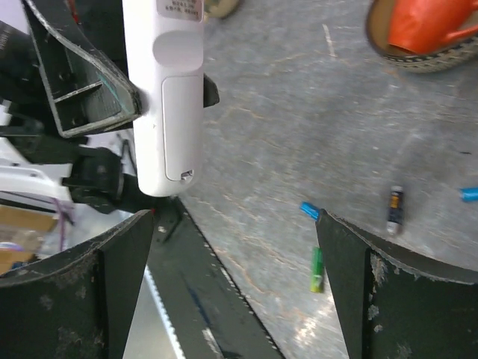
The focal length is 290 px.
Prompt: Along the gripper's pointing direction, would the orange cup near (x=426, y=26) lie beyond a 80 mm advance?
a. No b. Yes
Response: b

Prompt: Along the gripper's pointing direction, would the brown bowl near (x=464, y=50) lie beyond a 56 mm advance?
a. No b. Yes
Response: b

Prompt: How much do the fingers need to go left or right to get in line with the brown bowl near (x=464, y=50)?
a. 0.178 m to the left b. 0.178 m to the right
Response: b

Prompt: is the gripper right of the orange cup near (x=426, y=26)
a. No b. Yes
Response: a

